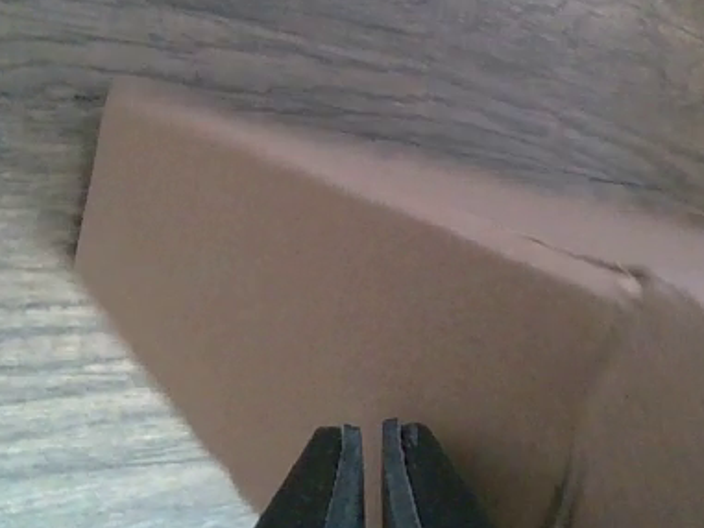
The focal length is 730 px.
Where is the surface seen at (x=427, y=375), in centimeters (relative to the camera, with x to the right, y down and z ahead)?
(1.2, 1.7, 11.3)

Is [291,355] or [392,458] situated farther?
[291,355]

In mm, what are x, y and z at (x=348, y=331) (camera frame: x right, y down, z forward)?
(-1, 12, 130)

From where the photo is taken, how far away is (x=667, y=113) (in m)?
0.446

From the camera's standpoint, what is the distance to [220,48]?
263mm

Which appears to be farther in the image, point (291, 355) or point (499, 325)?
point (291, 355)

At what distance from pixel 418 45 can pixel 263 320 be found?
0.679 feet

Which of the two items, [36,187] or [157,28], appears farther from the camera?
[157,28]

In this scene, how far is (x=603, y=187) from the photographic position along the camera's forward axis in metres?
0.403

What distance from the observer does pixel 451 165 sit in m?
0.330

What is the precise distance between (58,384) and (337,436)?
16.9 centimetres

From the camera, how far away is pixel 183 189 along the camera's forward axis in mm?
186

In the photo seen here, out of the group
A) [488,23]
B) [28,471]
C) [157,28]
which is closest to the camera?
[28,471]

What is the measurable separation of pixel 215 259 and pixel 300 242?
3.4cm

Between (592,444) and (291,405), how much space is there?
0.212 feet

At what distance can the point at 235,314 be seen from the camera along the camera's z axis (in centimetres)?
16.1

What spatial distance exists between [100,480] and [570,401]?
0.612 ft

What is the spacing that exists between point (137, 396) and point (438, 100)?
0.182 meters

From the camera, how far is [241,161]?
16.6 cm

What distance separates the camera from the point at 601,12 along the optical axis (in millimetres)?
406

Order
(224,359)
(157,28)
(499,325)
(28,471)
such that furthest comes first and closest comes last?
(157,28) > (28,471) > (224,359) > (499,325)

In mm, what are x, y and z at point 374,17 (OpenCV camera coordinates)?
(10, -107, 306)

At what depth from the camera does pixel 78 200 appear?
233 millimetres
